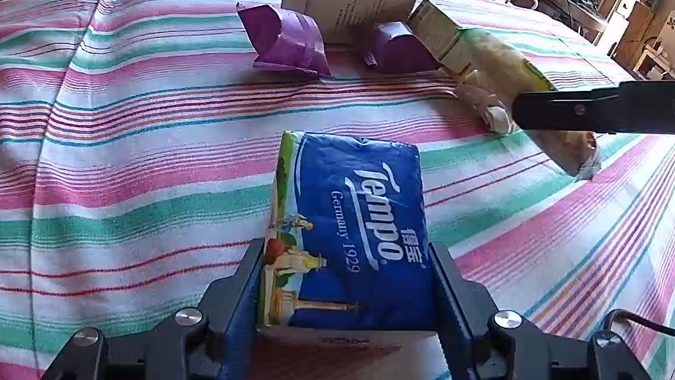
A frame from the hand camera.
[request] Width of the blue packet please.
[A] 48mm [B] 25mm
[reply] A
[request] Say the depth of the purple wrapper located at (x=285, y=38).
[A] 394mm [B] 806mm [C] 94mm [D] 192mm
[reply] D
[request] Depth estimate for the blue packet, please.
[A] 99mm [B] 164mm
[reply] A
